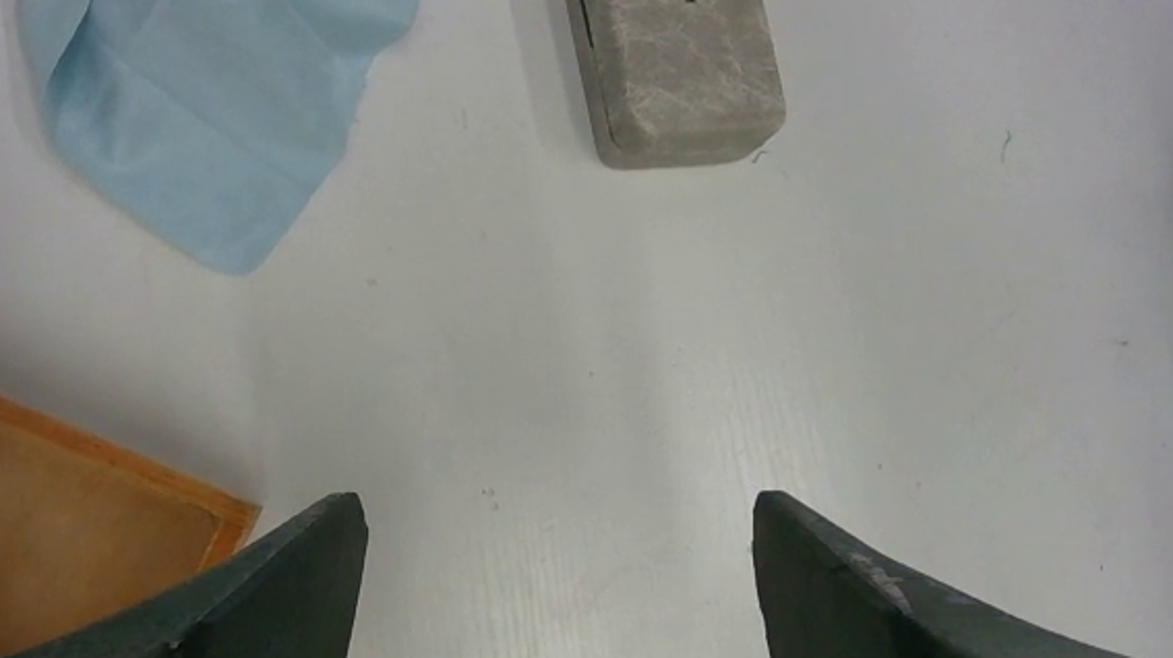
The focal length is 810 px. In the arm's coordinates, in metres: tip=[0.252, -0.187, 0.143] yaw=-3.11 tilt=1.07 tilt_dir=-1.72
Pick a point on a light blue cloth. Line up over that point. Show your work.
Light blue cloth: at (197, 102)
Going straight down, the gripper lands at: (436, 524)
Offset right in the picture ≈ -0.080 m
Offset up in the picture ≈ 0.132 m
Picture right, in the arm's axes = (cos(yaw), sin(yaw)) = (cos(-3.11), sin(-3.11)) = (-1.000, -0.032)
Picture up, in the arm's axes = (-sin(yaw), cos(yaw)) = (0.032, -1.000)
Move = offset right × picture right + offset up × picture up = -0.080 × (-1.000, -0.032) + 0.132 × (0.032, -1.000) = (0.084, -0.129) m
Target = tip + move = (0.252, -0.187) + (0.084, -0.129) = (0.336, -0.316) m
Distance to move = √(0.084² + (-0.129)²) = 0.154 m
Lined up already (within 0.02 m)? 0.154 ≥ 0.02, so no
